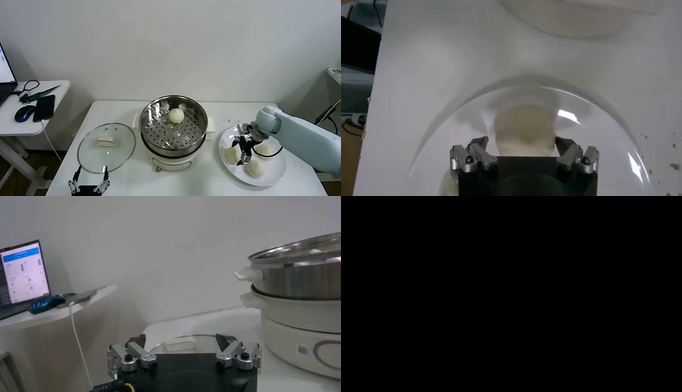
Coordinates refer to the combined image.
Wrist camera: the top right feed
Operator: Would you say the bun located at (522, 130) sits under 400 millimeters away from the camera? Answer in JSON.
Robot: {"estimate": true}
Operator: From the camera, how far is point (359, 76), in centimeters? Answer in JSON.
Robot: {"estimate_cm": 73.5}
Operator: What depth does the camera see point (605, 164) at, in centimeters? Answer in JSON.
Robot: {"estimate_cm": 24.6}
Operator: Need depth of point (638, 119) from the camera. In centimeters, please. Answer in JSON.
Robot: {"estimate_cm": 26.6}
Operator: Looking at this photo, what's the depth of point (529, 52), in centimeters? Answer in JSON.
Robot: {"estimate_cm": 27.1}
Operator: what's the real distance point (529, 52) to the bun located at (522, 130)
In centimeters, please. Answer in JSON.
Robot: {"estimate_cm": 12.0}
